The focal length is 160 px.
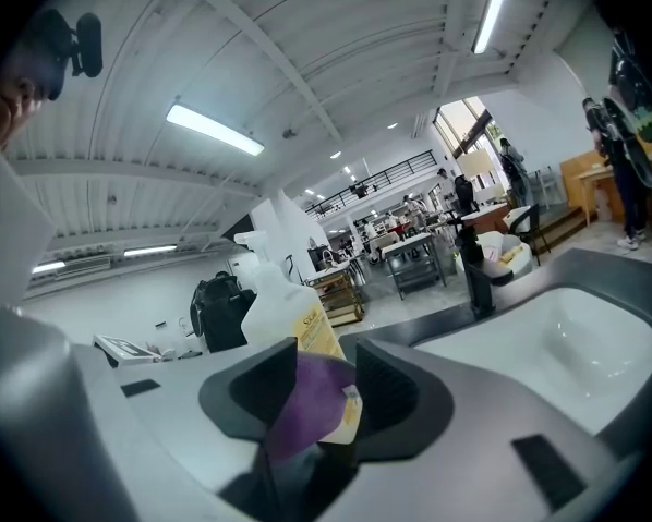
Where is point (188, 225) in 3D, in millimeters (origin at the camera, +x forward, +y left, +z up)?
(2801, 2884, 751)

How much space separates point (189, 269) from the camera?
13.358 ft

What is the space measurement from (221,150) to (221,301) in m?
2.197

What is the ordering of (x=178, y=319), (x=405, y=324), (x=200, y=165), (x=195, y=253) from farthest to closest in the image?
(x=195, y=253)
(x=178, y=319)
(x=200, y=165)
(x=405, y=324)

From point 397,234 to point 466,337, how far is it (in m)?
3.607

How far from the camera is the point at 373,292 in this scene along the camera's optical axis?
280.2 centimetres

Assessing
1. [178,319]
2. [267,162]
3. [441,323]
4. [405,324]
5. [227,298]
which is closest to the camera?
[441,323]

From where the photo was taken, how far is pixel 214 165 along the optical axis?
2.040 m

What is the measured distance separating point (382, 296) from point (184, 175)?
3.694 meters

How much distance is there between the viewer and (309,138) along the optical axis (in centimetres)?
242.5

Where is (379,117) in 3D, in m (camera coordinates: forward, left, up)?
(2.195, -0.923, 2.455)

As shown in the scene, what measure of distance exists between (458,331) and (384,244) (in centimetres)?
365.0

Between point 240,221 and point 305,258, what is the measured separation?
7.656 feet

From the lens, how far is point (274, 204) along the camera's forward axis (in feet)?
10.273

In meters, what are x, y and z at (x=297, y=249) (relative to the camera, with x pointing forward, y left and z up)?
(3.081, 0.548, 0.227)

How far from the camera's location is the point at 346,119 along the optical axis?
220.5 centimetres

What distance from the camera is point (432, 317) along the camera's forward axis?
1.252ft

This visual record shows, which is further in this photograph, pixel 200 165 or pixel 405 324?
pixel 200 165

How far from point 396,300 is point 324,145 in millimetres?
2910

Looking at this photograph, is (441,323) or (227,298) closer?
(441,323)

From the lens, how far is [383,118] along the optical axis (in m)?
2.189

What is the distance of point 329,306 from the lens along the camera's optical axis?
9.211 ft

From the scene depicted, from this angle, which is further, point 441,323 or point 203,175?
point 203,175
